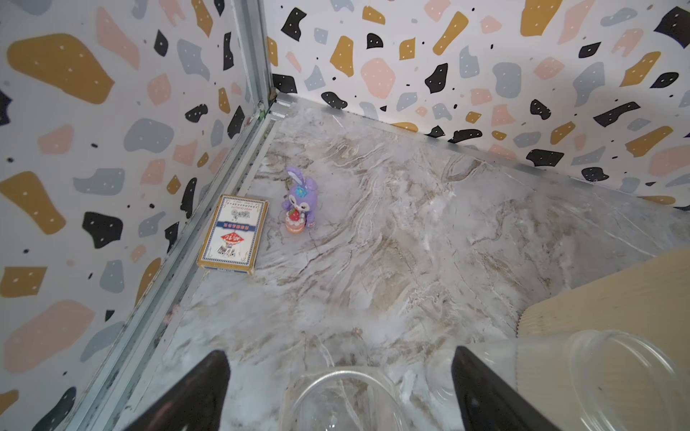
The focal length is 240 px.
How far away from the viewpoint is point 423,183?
15.42 inches

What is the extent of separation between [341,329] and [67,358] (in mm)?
272

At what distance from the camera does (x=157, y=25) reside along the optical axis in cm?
25.1

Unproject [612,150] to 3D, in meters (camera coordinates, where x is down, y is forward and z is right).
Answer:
(-0.114, 0.399, 0.448)

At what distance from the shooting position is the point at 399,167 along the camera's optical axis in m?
0.401

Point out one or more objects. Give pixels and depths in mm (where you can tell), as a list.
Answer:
- tall slim jar (612, 372)
- card box (234, 232): 288 mm
- squat jar (342, 395): 245 mm
- purple bunny toy (299, 203): 291 mm
- ribbed cream bin (616, 291): 200 mm

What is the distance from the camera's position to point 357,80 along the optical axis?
0.381 metres

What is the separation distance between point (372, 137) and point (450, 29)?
170 mm

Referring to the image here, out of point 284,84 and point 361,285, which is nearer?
point 361,285

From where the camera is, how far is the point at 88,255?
23.8 cm

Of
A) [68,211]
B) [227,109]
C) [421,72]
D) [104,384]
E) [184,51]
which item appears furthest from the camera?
[227,109]

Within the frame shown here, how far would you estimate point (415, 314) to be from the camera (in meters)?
0.292

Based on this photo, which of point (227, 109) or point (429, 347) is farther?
point (227, 109)

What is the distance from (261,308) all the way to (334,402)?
0.386ft

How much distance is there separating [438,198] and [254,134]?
12.67 inches

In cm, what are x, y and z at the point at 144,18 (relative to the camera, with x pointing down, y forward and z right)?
(-18.9, 23.7, -19.1)

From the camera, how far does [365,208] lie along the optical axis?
0.351 m

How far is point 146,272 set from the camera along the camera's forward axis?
306mm
